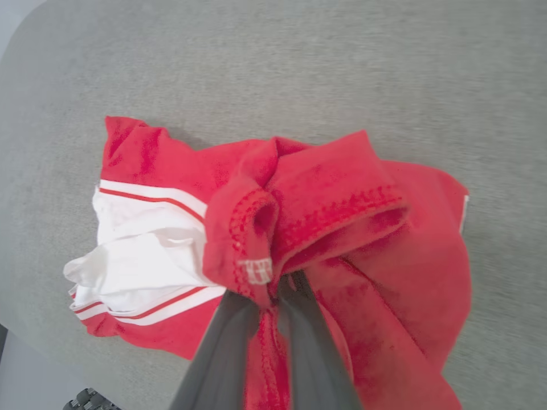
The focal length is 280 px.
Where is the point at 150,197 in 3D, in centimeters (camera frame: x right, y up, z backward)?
(-9.1, 0.6, -20.4)

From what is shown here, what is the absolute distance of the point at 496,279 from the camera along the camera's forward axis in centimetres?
15.0

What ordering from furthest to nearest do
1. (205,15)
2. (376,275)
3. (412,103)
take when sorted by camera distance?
(205,15) → (412,103) → (376,275)

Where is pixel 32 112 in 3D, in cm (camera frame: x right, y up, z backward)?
(-32.2, 12.4, -35.5)

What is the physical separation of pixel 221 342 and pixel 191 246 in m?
0.12

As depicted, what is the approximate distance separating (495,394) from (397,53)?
0.21 metres

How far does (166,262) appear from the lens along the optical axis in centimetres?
18.1

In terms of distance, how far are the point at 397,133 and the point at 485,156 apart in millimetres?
49

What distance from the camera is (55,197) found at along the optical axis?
0.30 m

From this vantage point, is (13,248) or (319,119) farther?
(13,248)

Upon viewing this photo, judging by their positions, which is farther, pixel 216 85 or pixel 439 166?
pixel 216 85

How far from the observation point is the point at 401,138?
0.18 metres

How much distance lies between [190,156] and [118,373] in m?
0.21

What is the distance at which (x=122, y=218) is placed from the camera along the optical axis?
0.21 metres

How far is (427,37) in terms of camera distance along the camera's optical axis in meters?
0.18

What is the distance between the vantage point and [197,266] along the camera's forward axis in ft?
0.56

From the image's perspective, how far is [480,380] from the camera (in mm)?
148

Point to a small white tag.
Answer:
(254,271)
